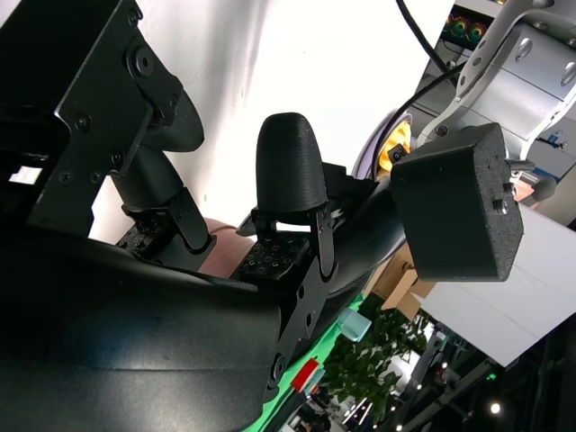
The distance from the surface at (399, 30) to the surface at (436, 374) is 206.3 in.
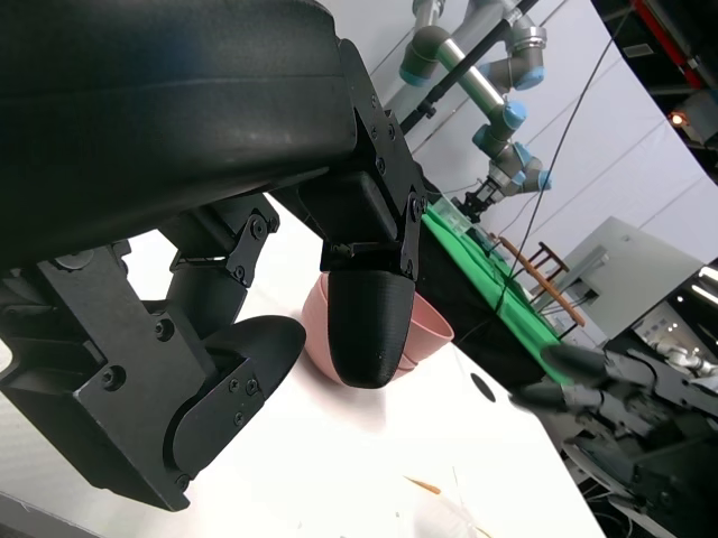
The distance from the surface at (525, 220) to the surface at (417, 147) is 25.8 in.
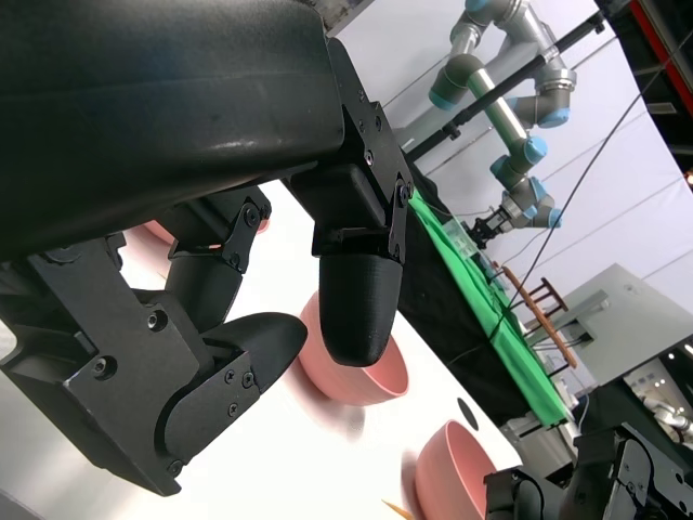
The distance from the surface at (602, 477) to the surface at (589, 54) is 92.4 in.
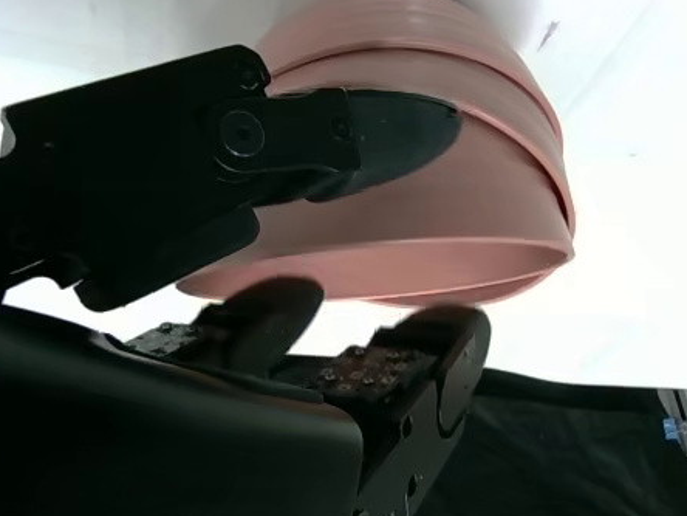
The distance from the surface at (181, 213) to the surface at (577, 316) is 16.8 in.
